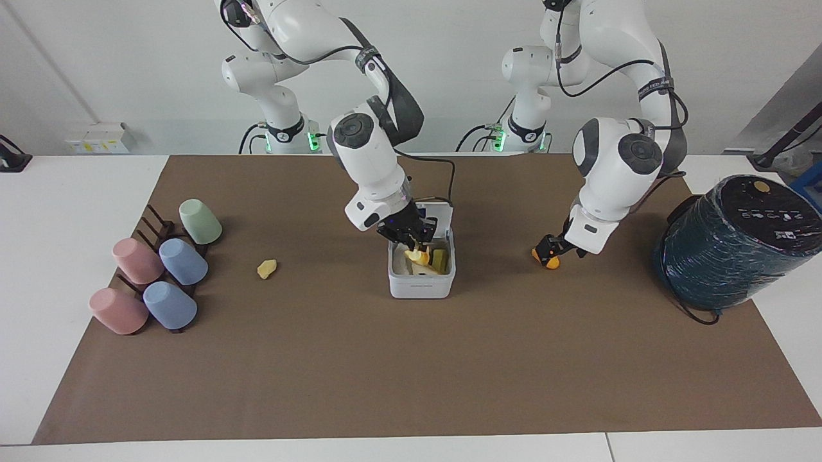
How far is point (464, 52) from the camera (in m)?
1.653
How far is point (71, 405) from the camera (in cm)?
79.6
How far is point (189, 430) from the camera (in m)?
0.778
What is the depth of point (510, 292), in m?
0.971
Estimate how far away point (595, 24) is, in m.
0.718
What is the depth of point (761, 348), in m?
0.909
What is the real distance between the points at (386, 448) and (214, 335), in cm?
45.7
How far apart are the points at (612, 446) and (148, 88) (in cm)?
207.1
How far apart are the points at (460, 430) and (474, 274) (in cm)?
36.4
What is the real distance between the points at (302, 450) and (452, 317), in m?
0.414
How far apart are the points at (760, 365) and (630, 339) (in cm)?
28.4
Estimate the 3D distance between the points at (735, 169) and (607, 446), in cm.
101.2
